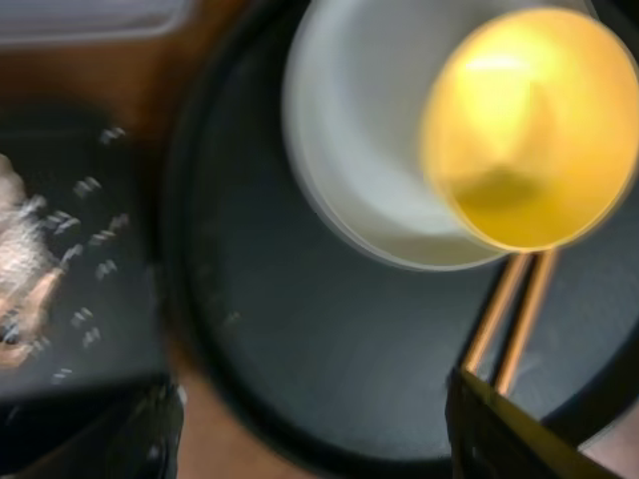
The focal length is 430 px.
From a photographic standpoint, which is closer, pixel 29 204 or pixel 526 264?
pixel 29 204

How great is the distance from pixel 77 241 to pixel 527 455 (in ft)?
0.81

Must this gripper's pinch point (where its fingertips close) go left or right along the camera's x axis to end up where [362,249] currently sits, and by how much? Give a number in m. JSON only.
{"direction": "right", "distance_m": 0.028}

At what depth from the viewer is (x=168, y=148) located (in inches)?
9.53

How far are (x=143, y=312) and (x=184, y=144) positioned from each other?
0.337 ft

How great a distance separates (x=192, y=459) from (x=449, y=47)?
30.4cm

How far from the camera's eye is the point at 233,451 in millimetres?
285

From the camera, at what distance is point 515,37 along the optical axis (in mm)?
248

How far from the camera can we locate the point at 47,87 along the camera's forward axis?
0.746 feet

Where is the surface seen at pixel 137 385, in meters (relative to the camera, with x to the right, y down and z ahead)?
(-0.111, 0.089, 0.263)

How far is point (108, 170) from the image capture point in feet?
0.78

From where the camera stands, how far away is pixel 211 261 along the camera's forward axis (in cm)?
25.5

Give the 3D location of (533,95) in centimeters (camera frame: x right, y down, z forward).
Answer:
(13.1, -8.9, 26.5)

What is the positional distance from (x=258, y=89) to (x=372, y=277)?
13.1 cm

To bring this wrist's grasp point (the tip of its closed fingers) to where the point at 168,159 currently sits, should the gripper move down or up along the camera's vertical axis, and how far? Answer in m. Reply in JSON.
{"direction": "up", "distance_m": 0.076}

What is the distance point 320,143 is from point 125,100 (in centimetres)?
10.9

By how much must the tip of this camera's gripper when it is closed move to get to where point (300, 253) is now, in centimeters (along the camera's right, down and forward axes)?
(-1.0, -2.5, 16.9)

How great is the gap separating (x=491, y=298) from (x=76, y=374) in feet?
0.88

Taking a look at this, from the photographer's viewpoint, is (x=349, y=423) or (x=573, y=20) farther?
(x=349, y=423)

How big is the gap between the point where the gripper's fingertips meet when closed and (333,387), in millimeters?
201

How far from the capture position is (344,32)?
23.9cm

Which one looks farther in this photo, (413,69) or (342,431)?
(342,431)

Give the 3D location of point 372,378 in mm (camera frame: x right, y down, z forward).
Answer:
(35, 93, 288)

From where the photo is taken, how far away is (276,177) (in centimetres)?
25.3

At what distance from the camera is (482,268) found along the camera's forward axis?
287 mm
